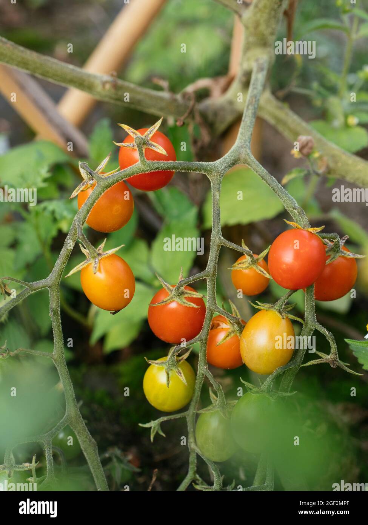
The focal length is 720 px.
The cherry tomato near column 267, row 342: how wide in inches? Reply in plain English. Answer: I'd say 0.8 inches.
Could you tell me how long the tomato calyx near column 93, row 257 is in the real world in inches? Reply in plain English. Answer: around 1.0 inches
Find the true width of the red cherry tomato near column 150, row 155. [inches] Reply in plain English. Answer: It's about 0.9 inches across.
Work out how far the red cherry tomato near column 150, row 155 is from the camera's viewpoint. [inches] Reply in plain English. Answer: 12.0 inches, roughly.
Compute the depth of the cherry tomato near column 267, row 342 in camera coordinates. [inches] Reply in plain English. Answer: That's 11.1 inches.
Let me know the depth of the tomato calyx near column 93, row 257. [inches] Reply in plain English. Answer: 11.0 inches.
Sanity check: how long is the green unripe tomato near column 252, row 422 really in inches? Reply in plain English. Answer: It's 0.9 inches long.
